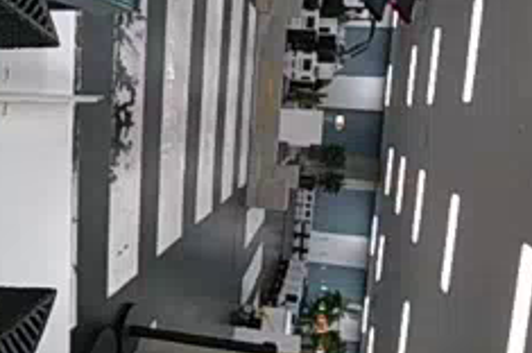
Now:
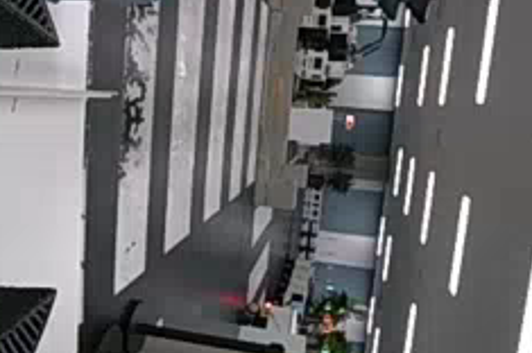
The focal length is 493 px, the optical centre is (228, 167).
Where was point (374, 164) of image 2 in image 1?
[365, 163]
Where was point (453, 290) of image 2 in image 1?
[445, 288]
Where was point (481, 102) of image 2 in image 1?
[467, 101]
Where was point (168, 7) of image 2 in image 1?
[156, 12]
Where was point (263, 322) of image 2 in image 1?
[257, 323]
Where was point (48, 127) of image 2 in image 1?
[38, 132]
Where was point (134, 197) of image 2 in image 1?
[126, 201]
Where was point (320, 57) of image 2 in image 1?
[309, 59]
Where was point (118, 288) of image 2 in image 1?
[112, 291]
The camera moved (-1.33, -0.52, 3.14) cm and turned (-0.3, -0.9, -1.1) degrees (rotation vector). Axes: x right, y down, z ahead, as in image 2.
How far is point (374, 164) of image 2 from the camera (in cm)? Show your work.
Same point in image 1: (365, 163)
Lens distortion: small
Corrected for the turn = (365, 163) rotated by (0.3, 0.9, 1.1) degrees = (373, 163)
Parallax in x = 373 − 374 = -1 px, too small to triangulate
Estimated depth ≈ 1400.5 cm
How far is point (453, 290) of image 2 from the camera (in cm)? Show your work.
Same point in image 1: (445, 288)
Lens distortion: small
Corrected for the turn = (445, 288) rotated by (0.3, 0.9, 1.1) degrees = (452, 290)
Parallax in x = 452 − 453 = -1 px, too small to triangulate
Estimated depth ≈ 606.8 cm
